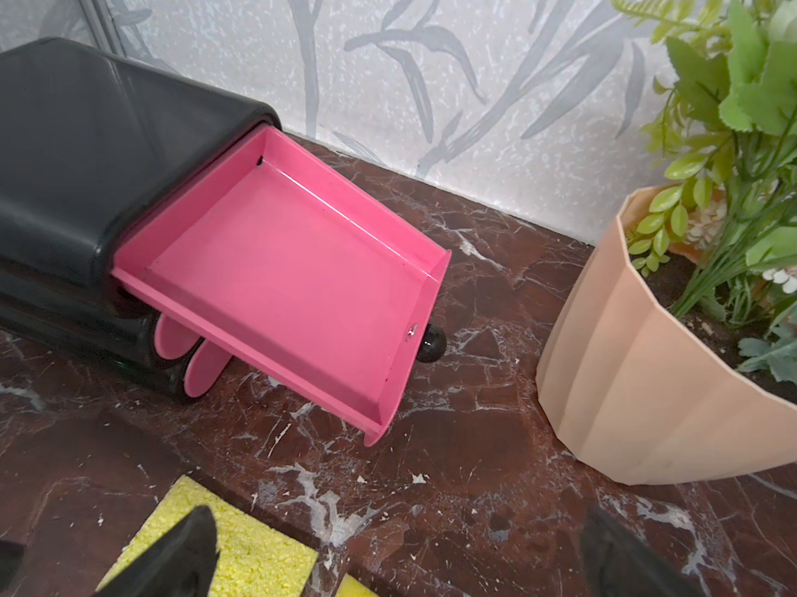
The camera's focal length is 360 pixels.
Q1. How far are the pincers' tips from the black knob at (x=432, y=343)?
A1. 20.2 centimeters

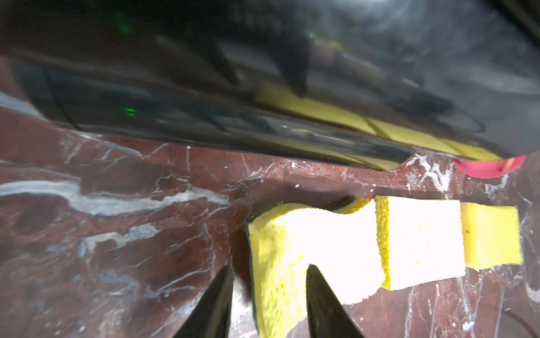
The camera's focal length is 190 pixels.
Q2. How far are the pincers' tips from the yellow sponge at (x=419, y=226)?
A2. 17.4 centimeters

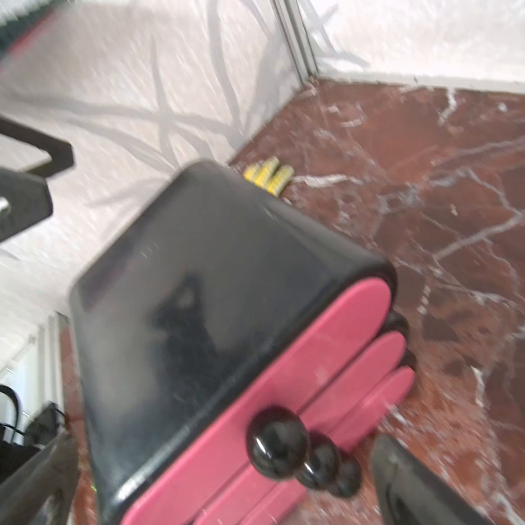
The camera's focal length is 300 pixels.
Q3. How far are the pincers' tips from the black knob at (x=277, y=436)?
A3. 5.1 centimeters

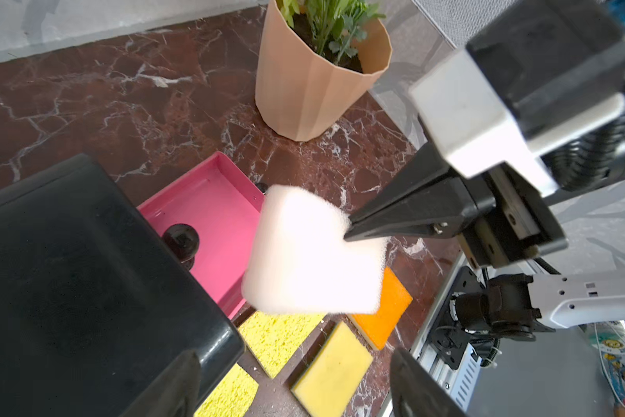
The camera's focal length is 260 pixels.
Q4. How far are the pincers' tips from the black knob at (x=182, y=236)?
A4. 15.8 centimeters

